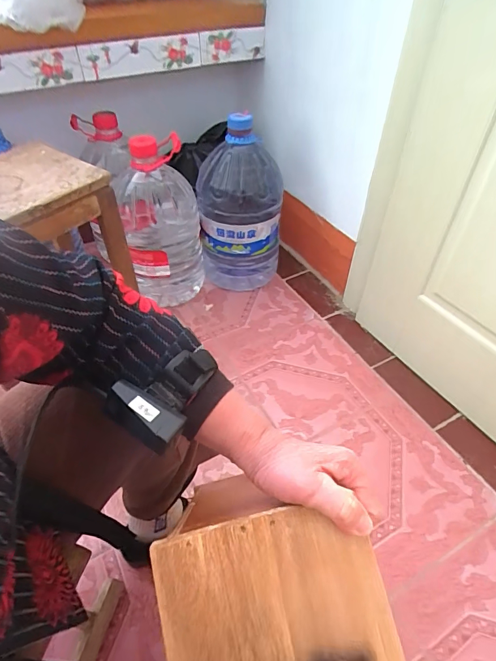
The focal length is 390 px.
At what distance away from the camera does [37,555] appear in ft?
1.265

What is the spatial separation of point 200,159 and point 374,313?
2.140 feet

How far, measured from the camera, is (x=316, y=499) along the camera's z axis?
0.915 ft

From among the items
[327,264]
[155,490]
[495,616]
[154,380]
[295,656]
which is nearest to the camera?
[295,656]

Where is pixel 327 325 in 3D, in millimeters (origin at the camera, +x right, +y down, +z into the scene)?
(216, -13, 1060)

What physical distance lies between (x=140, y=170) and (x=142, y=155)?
3.9cm

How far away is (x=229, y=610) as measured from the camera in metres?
0.271

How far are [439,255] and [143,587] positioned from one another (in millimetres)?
859

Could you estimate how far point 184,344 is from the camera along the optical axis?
0.355 metres

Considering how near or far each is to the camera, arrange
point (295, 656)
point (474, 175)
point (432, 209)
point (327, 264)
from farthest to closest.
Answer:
point (327, 264)
point (432, 209)
point (474, 175)
point (295, 656)

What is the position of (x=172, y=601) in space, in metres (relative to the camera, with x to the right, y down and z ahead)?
(-0.052, 0.188, 0.271)

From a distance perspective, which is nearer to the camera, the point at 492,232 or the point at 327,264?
the point at 492,232

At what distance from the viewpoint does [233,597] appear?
27.3 cm

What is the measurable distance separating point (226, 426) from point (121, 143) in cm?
95.6

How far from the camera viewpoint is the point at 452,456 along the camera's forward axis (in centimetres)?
81.0

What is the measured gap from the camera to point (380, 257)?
97.2 cm

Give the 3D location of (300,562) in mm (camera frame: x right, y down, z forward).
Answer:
(37, 166, 279)

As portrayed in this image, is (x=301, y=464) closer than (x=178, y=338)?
Yes

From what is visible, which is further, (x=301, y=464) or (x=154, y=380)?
(x=154, y=380)

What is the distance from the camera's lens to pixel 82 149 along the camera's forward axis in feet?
3.402

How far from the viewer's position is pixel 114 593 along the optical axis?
62.0cm

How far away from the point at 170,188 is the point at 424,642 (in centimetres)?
103.4

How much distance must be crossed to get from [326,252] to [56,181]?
702 mm
